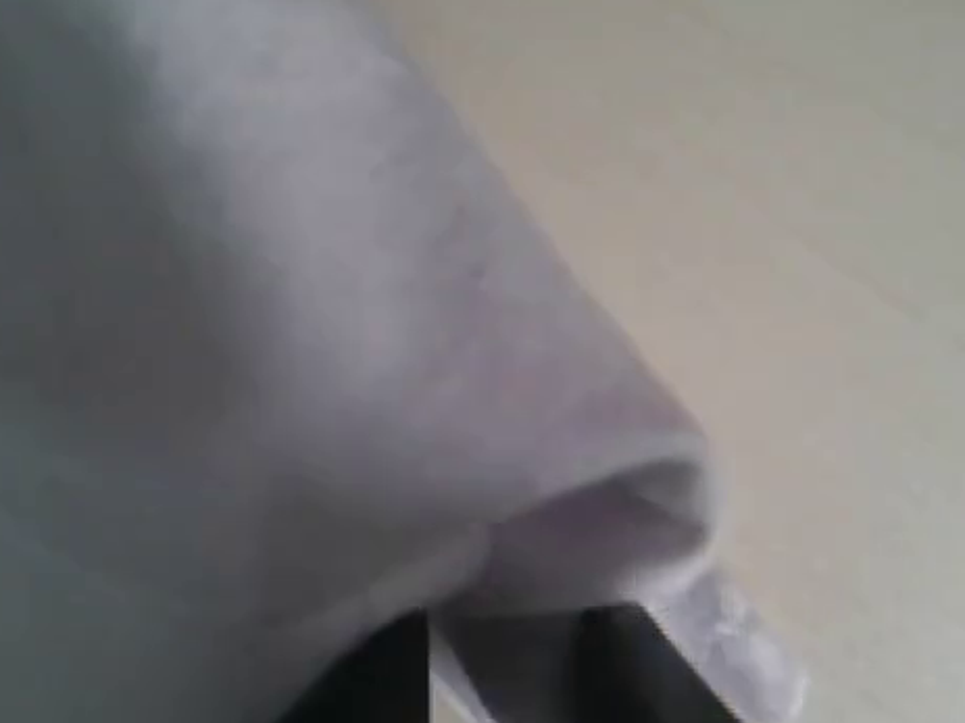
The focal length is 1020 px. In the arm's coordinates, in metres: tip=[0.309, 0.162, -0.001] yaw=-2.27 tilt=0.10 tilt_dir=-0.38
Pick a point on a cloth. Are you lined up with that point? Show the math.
Cloth: at (221, 371)
Going straight down, the gripper lands at: (494, 652)
Gap right in the image ≈ -0.032 m
Gap up in the image ≈ 0.032 m
Image right, in the arm's axes = (cos(yaw), sin(yaw)) = (cos(-2.27), sin(-2.27)) = (-0.644, -0.765)
Image up, in the arm's axes = (-sin(yaw), cos(yaw)) = (0.765, -0.644)
Move = gap right * image right + gap up * image up = -0.032 * (-0.644, -0.765) + 0.032 * (0.765, -0.644) = (0.045, 0.004) m
Target = tip + move = (0.309, 0.162) + (0.045, 0.004) = (0.354, 0.166) m
Length of the move = sqrt(0.045^2 + 0.004^2) = 0.045 m
Lined up (within 0.02 m)? 0.045 >= 0.02, so no
